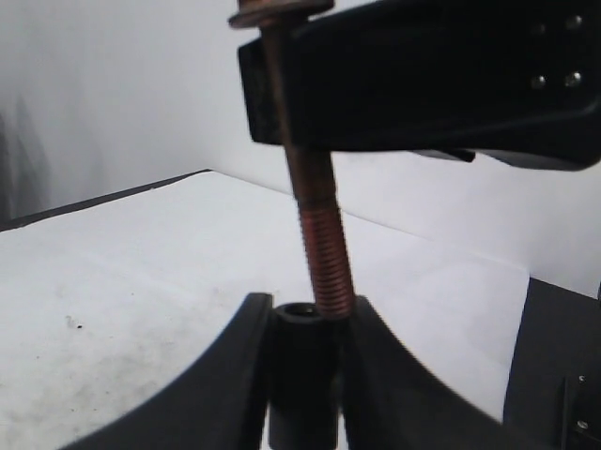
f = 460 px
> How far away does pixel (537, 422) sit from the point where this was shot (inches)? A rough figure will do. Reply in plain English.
Pixel (537, 422) appears at a camera distance of 16 in.
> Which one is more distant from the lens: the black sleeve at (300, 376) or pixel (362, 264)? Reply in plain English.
Of the pair the black sleeve at (300, 376) and pixel (362, 264), the one farther out is pixel (362, 264).
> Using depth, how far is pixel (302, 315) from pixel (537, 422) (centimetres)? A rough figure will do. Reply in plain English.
Straight-line distance, pixel (302, 315) to pixel (537, 422): 40 cm.
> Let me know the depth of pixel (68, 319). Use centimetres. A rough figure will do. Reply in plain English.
The distance from the camera to pixel (68, 319) is 45 cm.
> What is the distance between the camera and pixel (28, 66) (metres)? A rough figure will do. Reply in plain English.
The distance between the lens and pixel (28, 66) is 1.17 m.
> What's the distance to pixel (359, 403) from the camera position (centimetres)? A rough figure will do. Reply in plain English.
From the viewpoint of this photo, pixel (359, 403) is 9 cm away.
